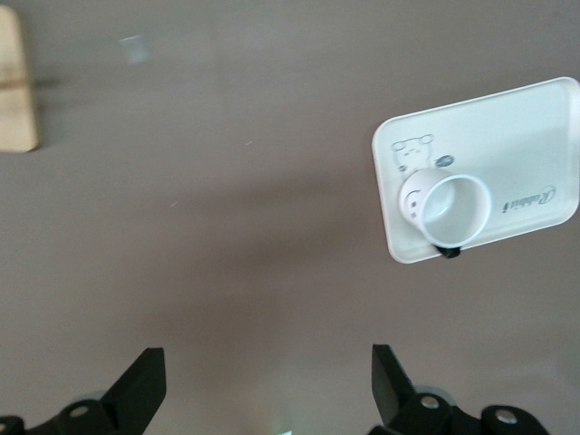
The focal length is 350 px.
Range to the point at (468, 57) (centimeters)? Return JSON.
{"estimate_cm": 46.7}
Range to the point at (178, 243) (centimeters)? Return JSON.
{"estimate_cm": 50.0}
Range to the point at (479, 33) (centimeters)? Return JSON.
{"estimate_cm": 46.0}
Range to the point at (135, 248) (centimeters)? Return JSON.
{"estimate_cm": 49.6}
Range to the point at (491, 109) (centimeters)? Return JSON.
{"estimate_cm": 49.0}
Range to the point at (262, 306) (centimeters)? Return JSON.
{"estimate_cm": 54.2}
